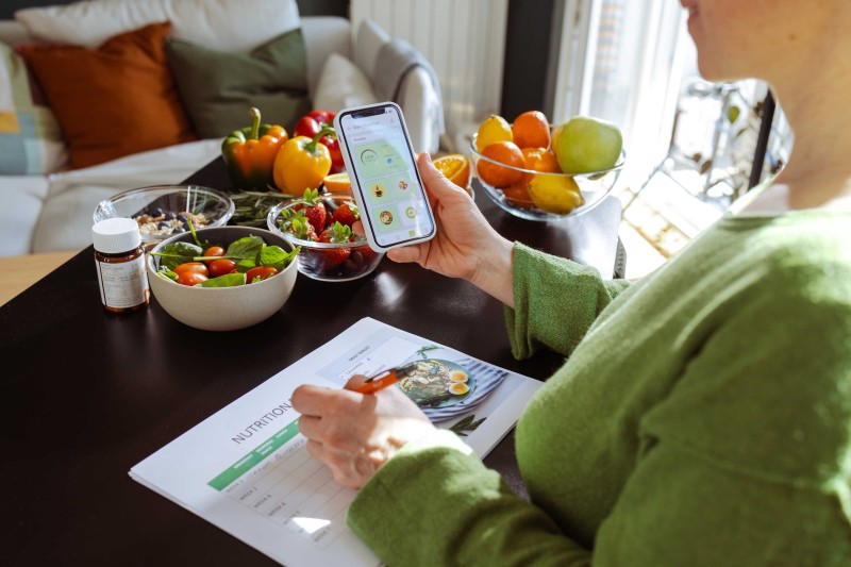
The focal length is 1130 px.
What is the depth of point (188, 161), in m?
2.352
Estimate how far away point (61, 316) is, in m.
1.155
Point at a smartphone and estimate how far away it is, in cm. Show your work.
Location: (384, 176)
Endpoints: (362, 106), (406, 245)
Size in pixels = sqrt((406 - 362)^2 + (245 - 106)^2) = 146 px
Real size ≈ 15.2 cm
Depth = focal length * real size / size in pixels = 1130 * 15.2 / 146 = 117.6 cm
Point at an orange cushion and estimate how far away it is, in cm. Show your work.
Location: (112, 95)
Endpoints: (24, 59), (188, 120)
Size in pixels = sqrt((188 - 24)^2 + (120 - 59)^2) = 175 px
Real size ≈ 37.3 cm
Depth = focal length * real size / size in pixels = 1130 * 37.3 / 175 = 240.9 cm
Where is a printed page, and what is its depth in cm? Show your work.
Location: (277, 459)
Endpoints: (181, 503), (538, 382)
Size in pixels = sqrt((538 - 181)^2 + (503 - 382)^2) = 377 px
Real size ≈ 32.9 cm
Depth = focal length * real size / size in pixels = 1130 * 32.9 / 377 = 98.6 cm
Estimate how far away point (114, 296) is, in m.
1.148
